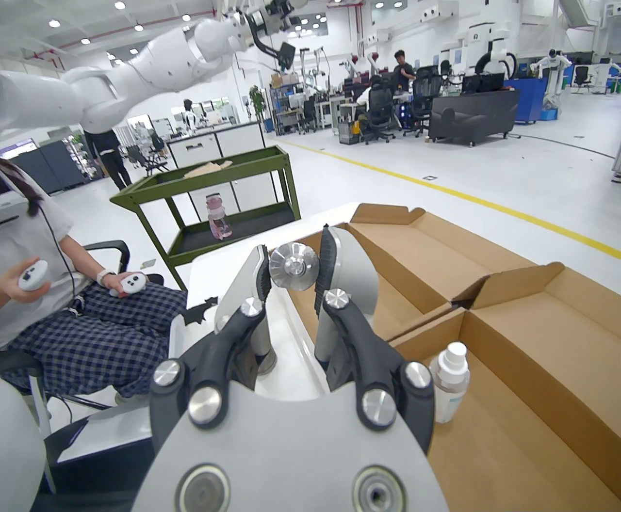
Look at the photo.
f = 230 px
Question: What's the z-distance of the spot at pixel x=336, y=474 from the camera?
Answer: The camera is 1.8 inches from the spot at pixel x=336, y=474.

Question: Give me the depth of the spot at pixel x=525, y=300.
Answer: 13.4 inches.

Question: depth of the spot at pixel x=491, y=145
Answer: Approximately 105.7 inches.

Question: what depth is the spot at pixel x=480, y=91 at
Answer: Its depth is about 97.0 inches.

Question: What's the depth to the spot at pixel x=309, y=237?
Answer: The depth is 22.3 inches.

